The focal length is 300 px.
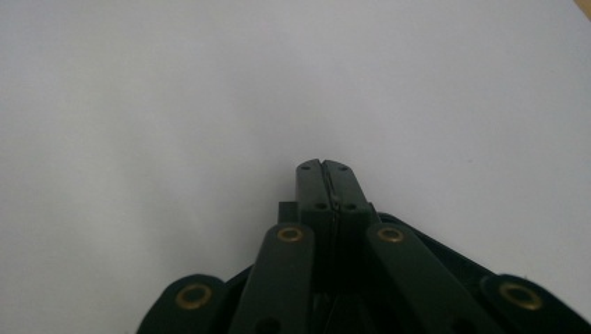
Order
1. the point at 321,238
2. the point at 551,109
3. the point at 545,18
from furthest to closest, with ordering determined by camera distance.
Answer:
the point at 545,18, the point at 551,109, the point at 321,238

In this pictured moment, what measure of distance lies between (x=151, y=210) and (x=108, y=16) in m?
0.077

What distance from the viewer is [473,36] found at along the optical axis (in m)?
0.177

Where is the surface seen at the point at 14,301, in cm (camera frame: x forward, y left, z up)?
(8.0, 7.4, -3.6)

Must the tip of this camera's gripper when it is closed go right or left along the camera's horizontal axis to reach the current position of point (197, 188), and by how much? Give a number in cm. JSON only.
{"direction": "left", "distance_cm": 4.2}

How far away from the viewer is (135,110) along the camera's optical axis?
10.6cm

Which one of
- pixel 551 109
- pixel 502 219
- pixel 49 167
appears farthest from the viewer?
pixel 551 109

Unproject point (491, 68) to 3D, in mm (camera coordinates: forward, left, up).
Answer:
(172, -112, 56)

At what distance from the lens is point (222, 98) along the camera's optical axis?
0.117m

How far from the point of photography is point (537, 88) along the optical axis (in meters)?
0.179

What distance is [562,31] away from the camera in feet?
0.683

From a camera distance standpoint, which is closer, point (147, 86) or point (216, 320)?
point (216, 320)

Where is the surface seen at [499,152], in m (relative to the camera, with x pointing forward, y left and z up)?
(0.152, -0.104, 0.007)

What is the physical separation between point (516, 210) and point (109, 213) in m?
0.170

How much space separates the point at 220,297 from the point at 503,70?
19.9cm

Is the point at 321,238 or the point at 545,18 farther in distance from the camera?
the point at 545,18

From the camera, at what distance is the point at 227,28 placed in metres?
0.128

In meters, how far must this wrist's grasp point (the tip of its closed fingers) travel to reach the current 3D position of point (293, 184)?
0.010

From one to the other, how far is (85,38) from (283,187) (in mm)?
90

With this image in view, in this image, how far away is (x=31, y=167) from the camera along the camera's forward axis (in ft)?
0.299

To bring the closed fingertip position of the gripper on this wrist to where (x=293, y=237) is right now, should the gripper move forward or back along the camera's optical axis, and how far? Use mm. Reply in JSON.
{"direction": "back", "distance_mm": 49}

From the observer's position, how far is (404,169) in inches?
5.17

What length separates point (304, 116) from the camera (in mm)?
125

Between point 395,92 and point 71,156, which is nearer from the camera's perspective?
point 71,156

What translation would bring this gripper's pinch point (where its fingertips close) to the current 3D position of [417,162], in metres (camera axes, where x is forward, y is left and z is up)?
(0.022, -0.046, 0.009)

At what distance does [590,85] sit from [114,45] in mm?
272

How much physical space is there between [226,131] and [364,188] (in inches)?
2.26
